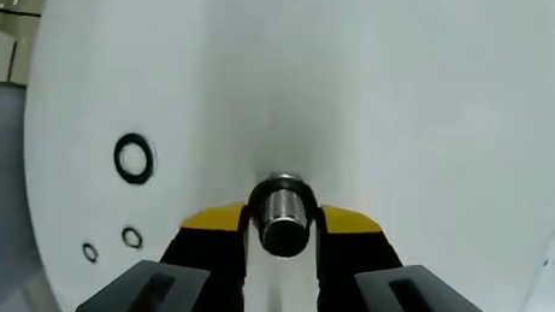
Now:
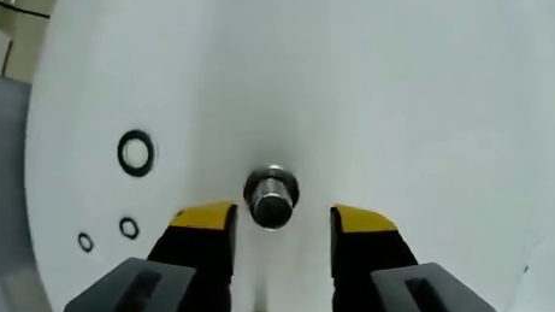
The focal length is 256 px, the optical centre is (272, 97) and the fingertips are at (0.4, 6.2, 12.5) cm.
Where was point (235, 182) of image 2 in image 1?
[241, 188]
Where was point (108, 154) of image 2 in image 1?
[106, 161]
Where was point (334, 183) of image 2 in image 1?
[347, 183]
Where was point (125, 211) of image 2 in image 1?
[127, 220]
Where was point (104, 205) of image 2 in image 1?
[106, 214]
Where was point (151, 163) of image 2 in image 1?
[150, 170]
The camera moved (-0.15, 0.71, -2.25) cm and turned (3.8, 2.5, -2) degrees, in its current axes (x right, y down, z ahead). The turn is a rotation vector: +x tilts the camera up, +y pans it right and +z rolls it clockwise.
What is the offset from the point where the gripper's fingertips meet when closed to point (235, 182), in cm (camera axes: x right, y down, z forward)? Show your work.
Match in image 1: (241, 188)
Lens distortion: small
Corrected for the turn = (241, 188) rotated by (-3.8, -2.5, 2) degrees = (225, 207)
Shift in y = 207 - 182 = 25 px
Pixels from centre = 207 - 97 = 110 px
Depth = (focal length * move down - pixels from centre * move ahead) / shift = (256 * 0.71 - 110 * (-2.25)) / 25 = (181.76 - (-247.5)) / 25 = 429.26 / 25 = 17.2 cm
Right of the camera ~ -2.6 cm
Down from the camera ~ 6.0 cm
From the fingertips = (right, down, depth) - fingertips = (-2.6, 6.0, 17.2) - (0.4, 6.2, 12.5) = (-3.0, -0.2, 4.7) cm
Between the fingers? no
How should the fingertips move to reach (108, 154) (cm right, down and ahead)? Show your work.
Match in image 1: (106, 161)
Lens distortion: too large to triangulate
Depth by eye ~ 16.9 cm
Right of the camera ~ -13.0 cm
Down from the camera ~ 4.6 cm
From the fingertips = (right, down, depth) - fingertips = (-13.0, 4.6, 16.9) - (0.4, 6.2, 12.5) = (-13.4, -1.6, 4.4) cm
Between the fingers? no
